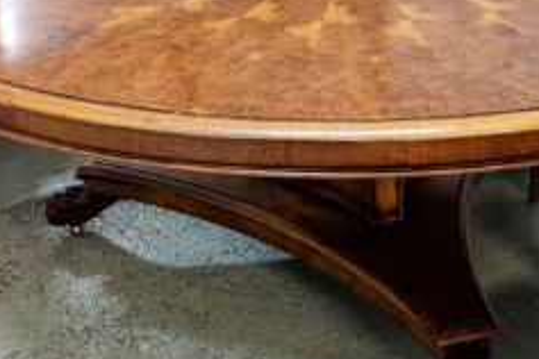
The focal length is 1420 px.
Question: What is the distance between the camera and the curved table support located at x=351, y=255 in feet? Number only.
Answer: 8.3

